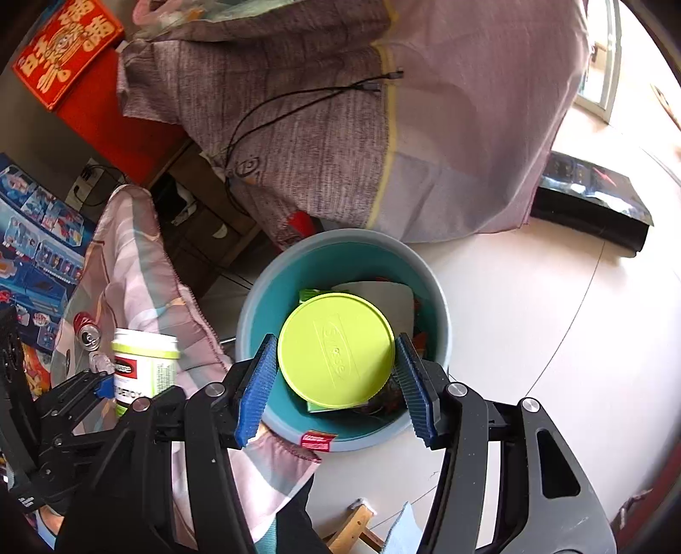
**Estimate how far the green lid near <336, 356> lies from the white floor near <553, 320> in the physical scene. (in centimetres)**
67.9 cm.

**Estimate how far the bin near <256, 315> lies from the grey-mauve cloth near <341, 141> in the physical scene. (in centimetres)**
23.7 cm.

**Estimate how far the point at <389, 424> lies from the point at <265, 161> in the physical scene. (in centimetres)**
34.3 cm.

**Estimate how far the point at <449, 227> lies from the point at <419, 78> in the physical scene. (in centimetres)**
24.3 cm.

**Estimate how far the point at <345, 52> lies from the point at <182, 255> in the physical scene. (in centimetres)**
64.1 cm.

**Measure how much further back the point at <522, 209> is relative to the grey-mauve cloth near <341, 141>. (in centimetres)**
14.4 cm.

**Which one is deeper in the image, the white floor near <553, 320> or the point at <389, 424>?**
The white floor near <553, 320>.

